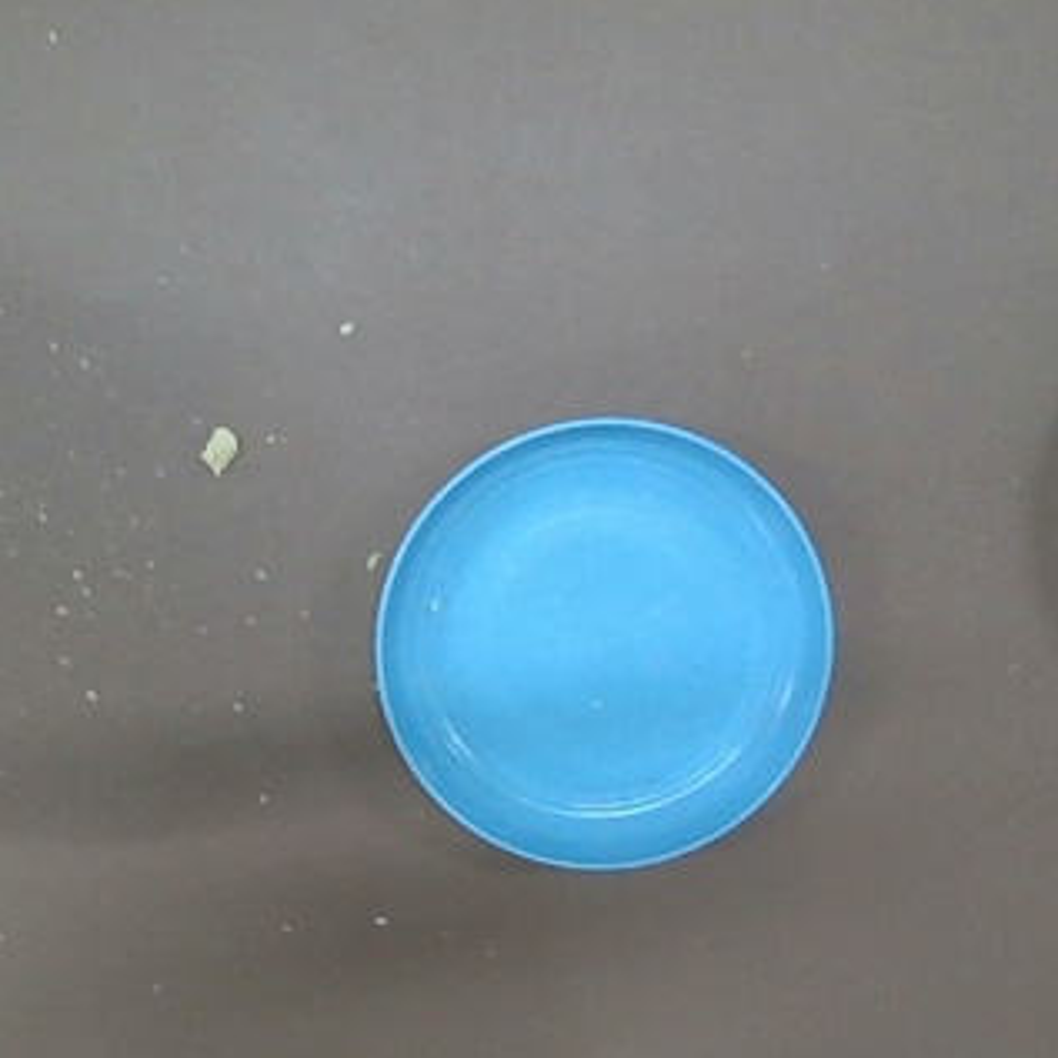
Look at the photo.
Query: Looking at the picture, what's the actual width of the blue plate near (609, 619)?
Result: around 19.9 cm
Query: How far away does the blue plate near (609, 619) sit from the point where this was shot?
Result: around 57.8 cm
